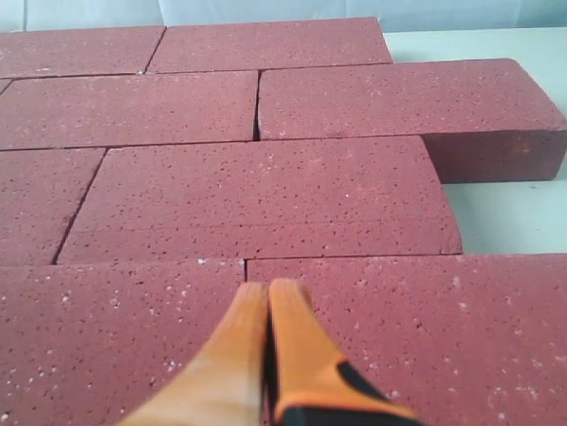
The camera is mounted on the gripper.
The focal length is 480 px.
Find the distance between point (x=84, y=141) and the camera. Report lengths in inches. 14.8
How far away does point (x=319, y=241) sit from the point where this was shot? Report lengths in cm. 28.6
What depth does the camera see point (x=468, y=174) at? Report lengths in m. 0.386
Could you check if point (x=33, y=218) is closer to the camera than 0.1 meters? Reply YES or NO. NO
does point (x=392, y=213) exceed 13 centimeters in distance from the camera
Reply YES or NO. YES
